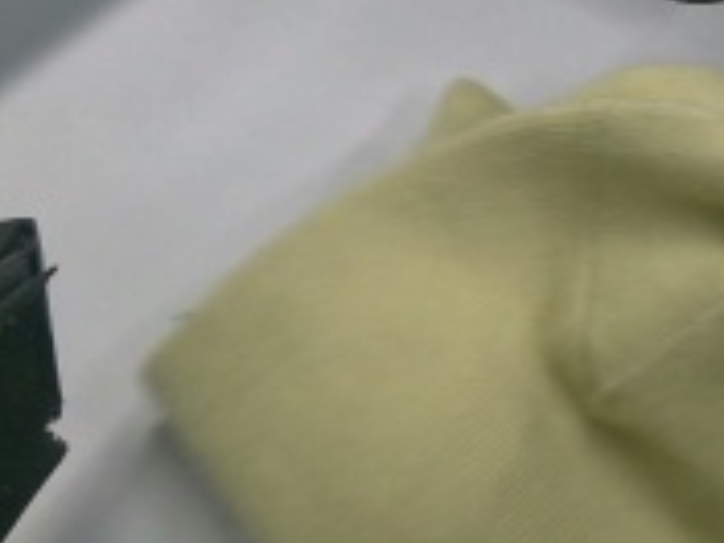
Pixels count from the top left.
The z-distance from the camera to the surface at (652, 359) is 97mm.
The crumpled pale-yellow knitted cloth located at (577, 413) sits 99mm from the camera.
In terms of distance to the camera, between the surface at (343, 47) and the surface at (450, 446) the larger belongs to the surface at (343, 47).
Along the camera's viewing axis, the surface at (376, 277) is 102mm out.
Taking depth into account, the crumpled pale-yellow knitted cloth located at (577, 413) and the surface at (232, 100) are 83mm apart.
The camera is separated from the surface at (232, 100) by 152mm.
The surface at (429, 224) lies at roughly 105mm from the camera.
